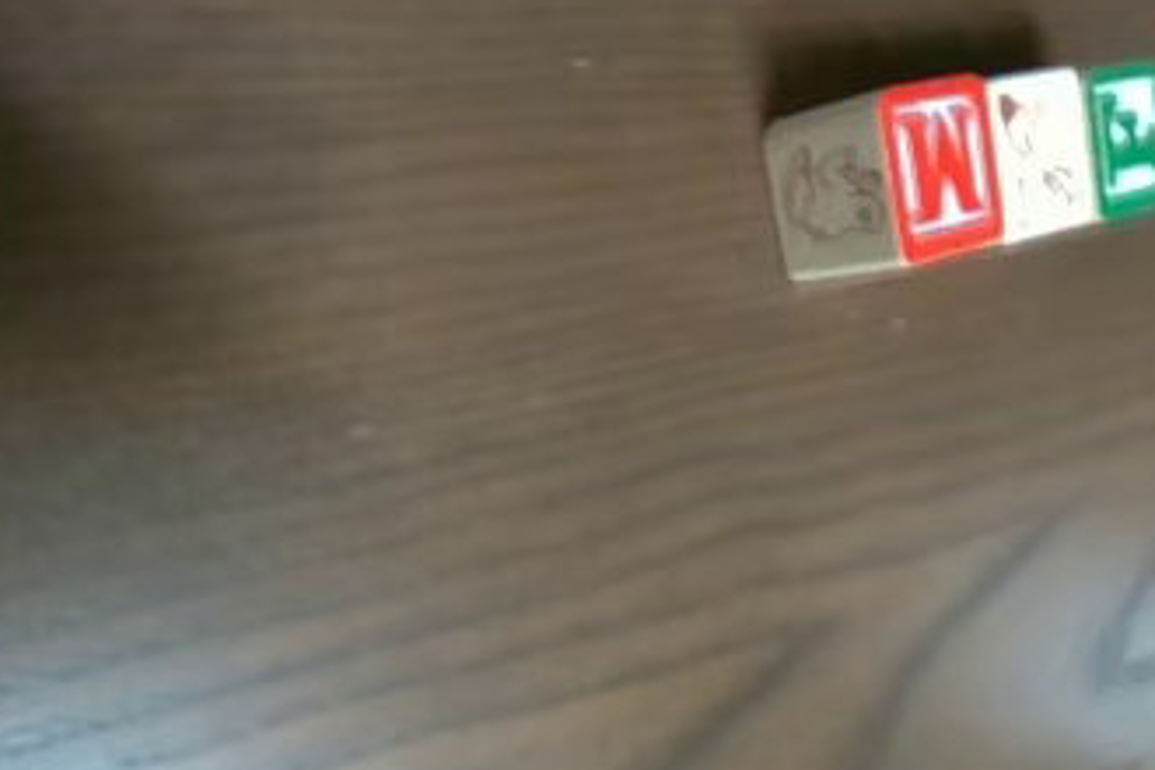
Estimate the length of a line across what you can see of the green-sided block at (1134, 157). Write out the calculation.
True size ≈ 3.0 cm
Edge pixels: (1125, 64), (1140, 214)
Size in pixels = √((1140 − 1125)² + (214 − 64)²) = 151 px
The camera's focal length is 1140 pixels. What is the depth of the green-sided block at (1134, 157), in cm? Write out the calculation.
Depth = focal length × true size / size in pixels = 1140 × 3.0 / 151 = 22.6 cm
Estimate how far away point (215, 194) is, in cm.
16.1
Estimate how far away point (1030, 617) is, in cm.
27.7
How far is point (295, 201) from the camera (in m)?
0.168
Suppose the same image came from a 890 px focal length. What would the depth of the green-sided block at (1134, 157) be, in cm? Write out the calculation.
Depth = focal length × true size / size in pixels = 890 × 3.0 / 151 = 17.7 cm
